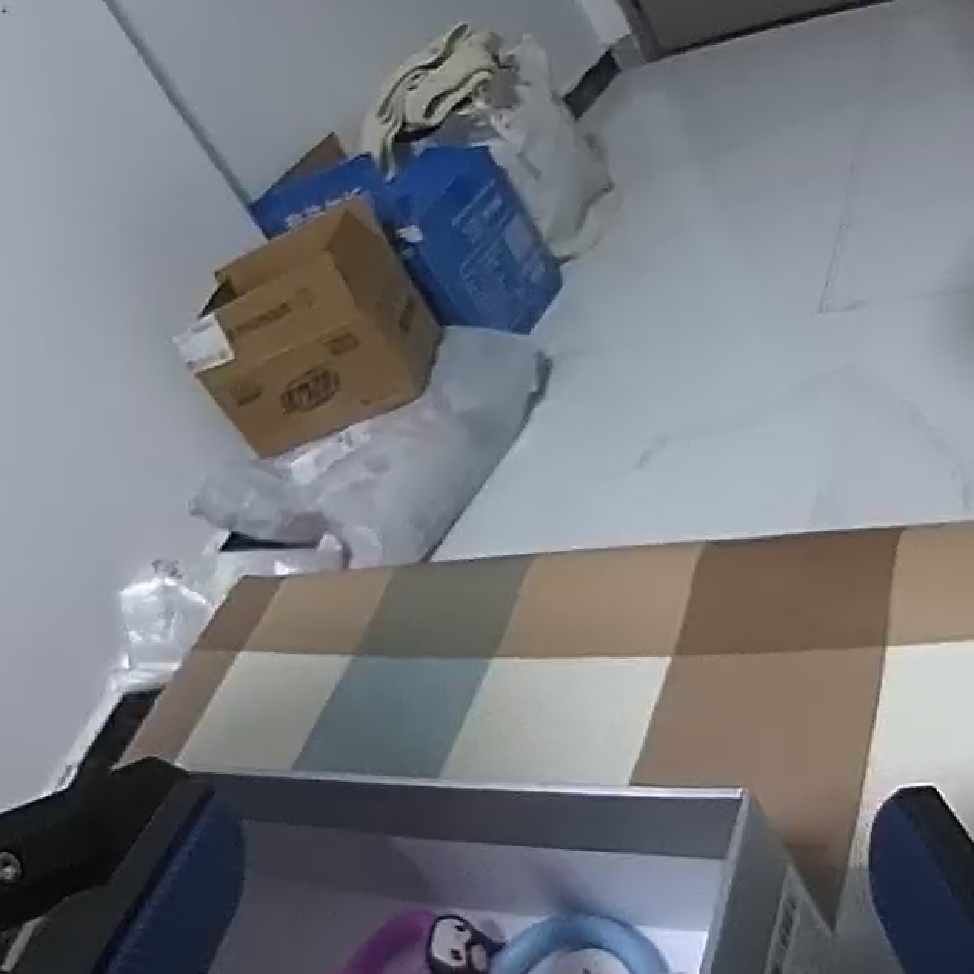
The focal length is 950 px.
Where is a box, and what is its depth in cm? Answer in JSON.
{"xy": [317, 336], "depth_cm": 108.5}
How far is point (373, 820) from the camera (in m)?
0.207
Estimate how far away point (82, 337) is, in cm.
106.0
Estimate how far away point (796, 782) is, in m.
0.218
